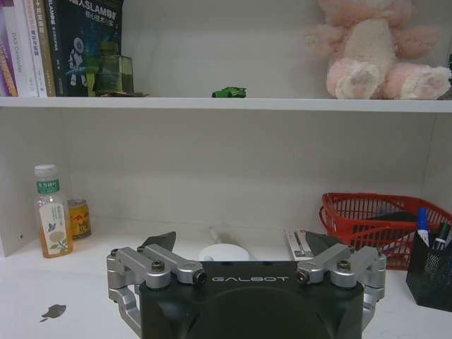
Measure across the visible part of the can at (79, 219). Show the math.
Actual size: about 9.6 cm
Endpoints: (77, 199), (81, 237)
Apparent size = sqrt((81 - 77)^2 + (237 - 199)^2) = 38 px
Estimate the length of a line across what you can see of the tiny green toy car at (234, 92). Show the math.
Actual size: about 7.3 cm
Endpoints: (213, 92), (246, 92)
Apparent size = 246 - 213 = 33 px
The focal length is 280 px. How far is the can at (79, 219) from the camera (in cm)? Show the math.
Distance from the camera = focal length * actual size / apparent size = 280 * 9.6 / 38 = 70.7 cm
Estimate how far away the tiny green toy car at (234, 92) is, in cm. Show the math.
Distance from the camera = focal length * actual size / apparent size = 280 * 7.3 / 33 = 61.9 cm
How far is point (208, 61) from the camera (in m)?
0.684
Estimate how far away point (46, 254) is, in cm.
60.5
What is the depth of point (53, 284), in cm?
50.9
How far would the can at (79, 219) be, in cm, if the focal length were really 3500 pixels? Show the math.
Distance from the camera = focal length * actual size / apparent size = 3500 * 9.6 / 38 = 884.2 cm
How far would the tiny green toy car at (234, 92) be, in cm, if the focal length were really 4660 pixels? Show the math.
Distance from the camera = focal length * actual size / apparent size = 4660 * 7.3 / 33 = 1030.8 cm
